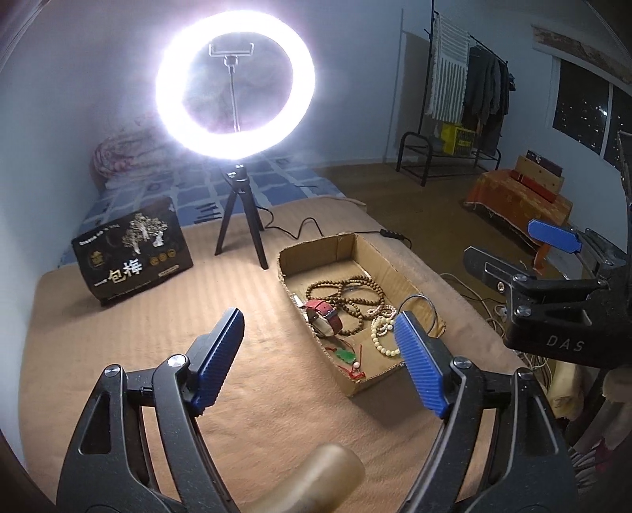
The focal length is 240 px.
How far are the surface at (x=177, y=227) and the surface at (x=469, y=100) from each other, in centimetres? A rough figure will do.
It's about 240 cm.

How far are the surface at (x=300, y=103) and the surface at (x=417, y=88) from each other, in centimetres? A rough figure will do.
It's about 218 cm.

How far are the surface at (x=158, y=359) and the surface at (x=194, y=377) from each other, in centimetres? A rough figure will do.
It's about 33 cm.

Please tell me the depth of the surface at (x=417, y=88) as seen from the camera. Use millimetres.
Approximately 1812 mm.

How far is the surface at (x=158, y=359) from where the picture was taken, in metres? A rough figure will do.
The depth is 0.29 m.

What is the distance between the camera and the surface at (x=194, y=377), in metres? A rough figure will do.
Roughly 0.07 m from the viewpoint.

